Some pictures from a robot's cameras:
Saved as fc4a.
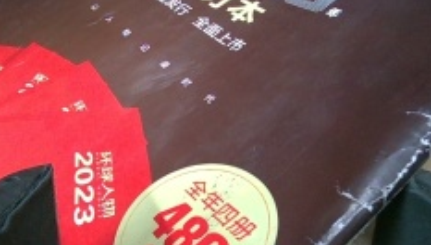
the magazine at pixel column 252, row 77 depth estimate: 13 cm.
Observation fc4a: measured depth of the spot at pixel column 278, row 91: 13 cm.
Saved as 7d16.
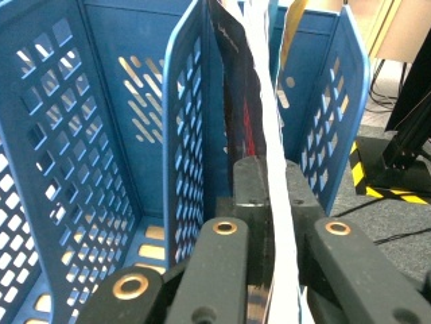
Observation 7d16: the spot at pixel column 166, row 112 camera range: 13 cm.
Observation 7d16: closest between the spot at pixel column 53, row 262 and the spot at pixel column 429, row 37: The spot at pixel column 53, row 262.
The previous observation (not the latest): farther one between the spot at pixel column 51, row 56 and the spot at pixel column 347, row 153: The spot at pixel column 51, row 56.
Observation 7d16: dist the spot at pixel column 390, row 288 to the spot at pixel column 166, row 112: 11 cm.
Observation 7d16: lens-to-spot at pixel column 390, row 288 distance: 5 cm.
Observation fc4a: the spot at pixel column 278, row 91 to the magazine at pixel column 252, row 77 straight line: 1 cm.
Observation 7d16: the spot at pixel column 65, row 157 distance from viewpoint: 20 cm.
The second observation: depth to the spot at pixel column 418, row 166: 124 cm.
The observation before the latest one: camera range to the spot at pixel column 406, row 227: 8 cm.
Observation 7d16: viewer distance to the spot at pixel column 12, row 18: 15 cm.
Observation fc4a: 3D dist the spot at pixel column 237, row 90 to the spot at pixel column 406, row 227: 7 cm.
